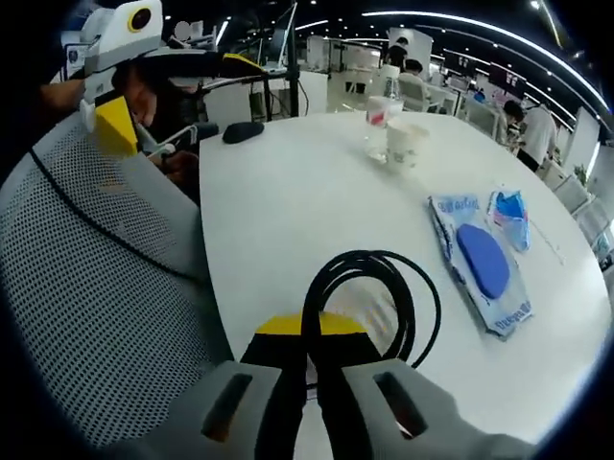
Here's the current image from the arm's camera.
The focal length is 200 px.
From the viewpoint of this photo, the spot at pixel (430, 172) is 326 millimetres away.
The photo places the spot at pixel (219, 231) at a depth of 226 millimetres.
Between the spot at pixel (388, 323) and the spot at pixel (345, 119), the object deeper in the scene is the spot at pixel (345, 119).
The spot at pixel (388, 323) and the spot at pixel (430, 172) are 298 millimetres apart.
